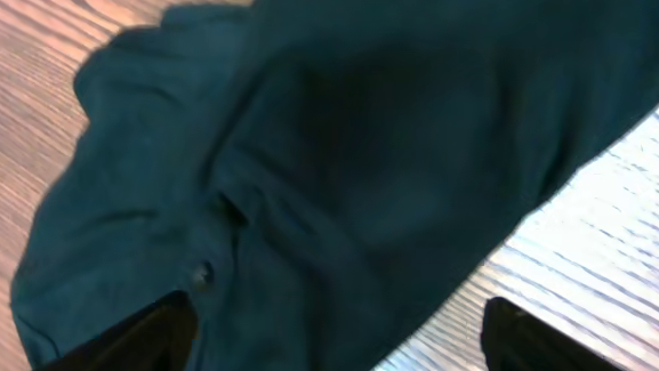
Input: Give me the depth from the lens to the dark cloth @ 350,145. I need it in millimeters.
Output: 162 millimeters.
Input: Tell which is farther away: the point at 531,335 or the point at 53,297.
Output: The point at 53,297.
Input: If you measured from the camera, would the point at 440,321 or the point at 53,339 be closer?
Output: The point at 440,321.
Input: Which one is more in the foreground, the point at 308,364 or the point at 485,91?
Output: The point at 485,91.
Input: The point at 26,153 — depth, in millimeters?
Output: 225 millimeters.
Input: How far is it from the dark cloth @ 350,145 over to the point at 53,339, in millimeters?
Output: 199 millimeters.
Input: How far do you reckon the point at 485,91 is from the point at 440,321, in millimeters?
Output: 101 millimeters.
